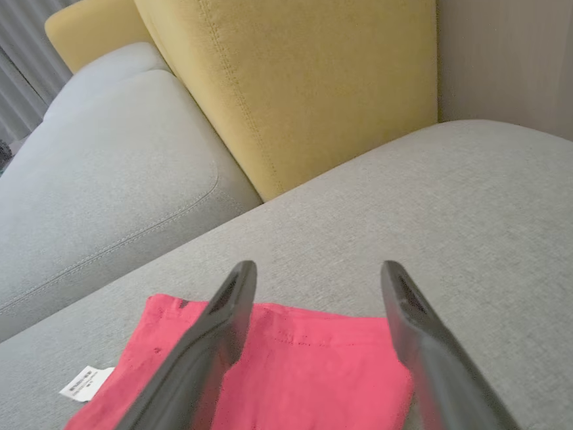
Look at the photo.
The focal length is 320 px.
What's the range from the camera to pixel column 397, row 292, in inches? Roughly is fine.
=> It's roughly 4 inches from the lens.
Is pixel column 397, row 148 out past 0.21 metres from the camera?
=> yes
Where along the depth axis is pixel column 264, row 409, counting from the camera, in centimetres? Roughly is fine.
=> It's roughly 17 centimetres from the lens.
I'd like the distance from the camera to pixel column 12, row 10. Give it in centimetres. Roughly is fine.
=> Close to 273 centimetres.
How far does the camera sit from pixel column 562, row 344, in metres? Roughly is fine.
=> About 0.15 metres from the camera.
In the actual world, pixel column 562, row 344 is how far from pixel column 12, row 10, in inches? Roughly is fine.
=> Straight line: 151 inches.
